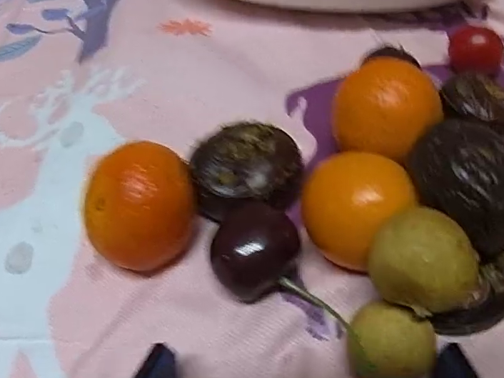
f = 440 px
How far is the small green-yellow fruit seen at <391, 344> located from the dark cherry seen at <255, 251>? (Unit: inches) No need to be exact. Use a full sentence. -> A straight line from the small green-yellow fruit seen at <391, 344> to the dark cherry seen at <255, 251> would be 2 in long.
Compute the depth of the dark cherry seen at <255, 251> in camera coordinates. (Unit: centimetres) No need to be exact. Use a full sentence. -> The estimated depth of the dark cherry seen at <255, 251> from the camera is 13 cm.
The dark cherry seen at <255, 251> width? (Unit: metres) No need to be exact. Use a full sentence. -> The width of the dark cherry seen at <255, 251> is 0.03 m.
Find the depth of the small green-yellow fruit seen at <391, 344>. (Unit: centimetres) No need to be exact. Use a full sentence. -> The distance from the camera to the small green-yellow fruit seen at <391, 344> is 11 cm.
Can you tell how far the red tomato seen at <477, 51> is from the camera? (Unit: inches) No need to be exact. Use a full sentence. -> The estimated depth of the red tomato seen at <477, 51> from the camera is 8 in.
